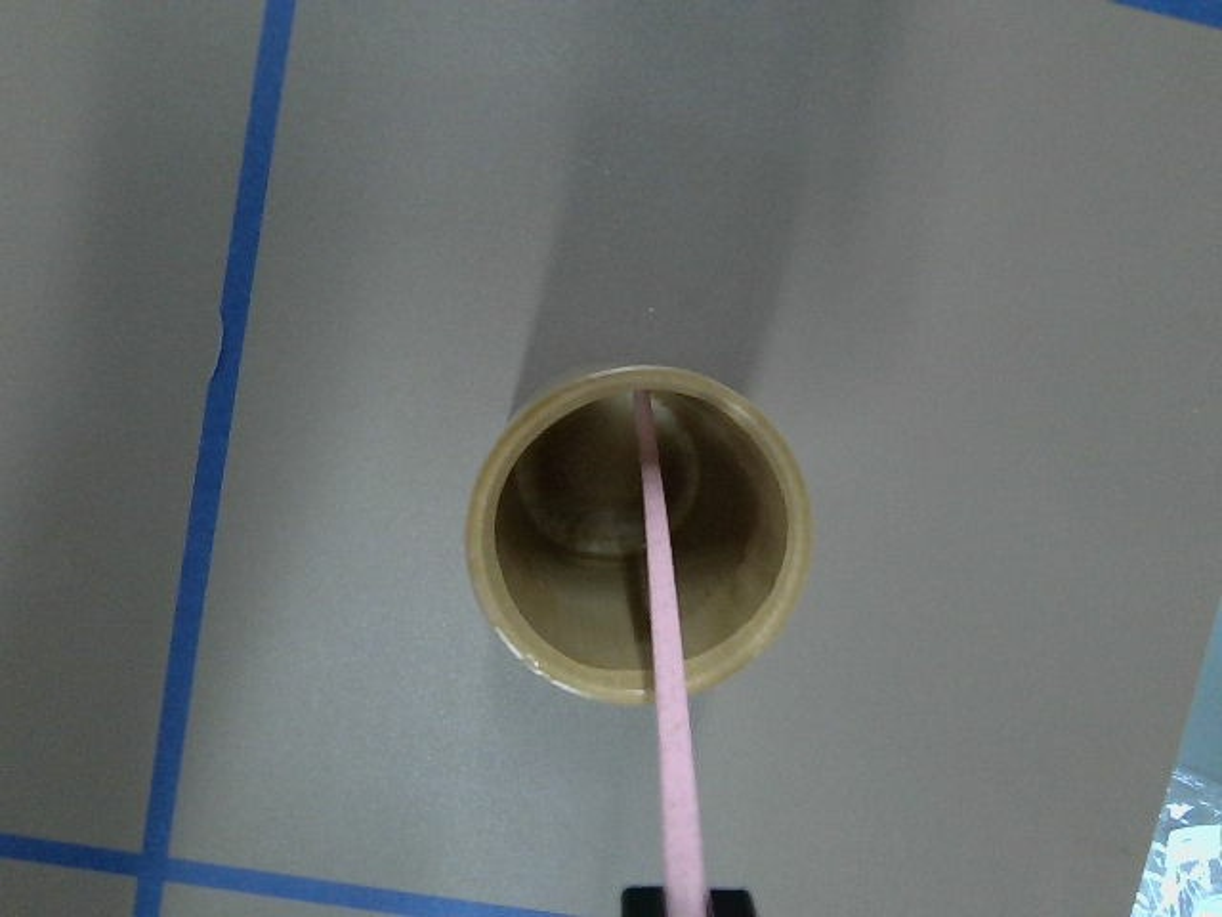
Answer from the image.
Question: the depth at the salmon-pink chopstick at pixel column 663, row 633? I need it in inches. No need to be exact. Answer in JSON.
Answer: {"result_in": 8}

Question: Find the true width of the tan cup at pixel column 501, row 575. I need it in inches. No need to be exact. Answer in JSON.
Answer: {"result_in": 3}

Question: Any idea how far the salmon-pink chopstick at pixel column 663, row 633 is from the tan cup at pixel column 501, row 575? I need it in inches. No need to be exact. Answer in JSON.
Answer: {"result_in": 2}

Question: Checking: how far is the tan cup at pixel column 501, row 575 from my camera right now? I need it in inches. No need to be exact. Answer in JSON.
Answer: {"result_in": 9}

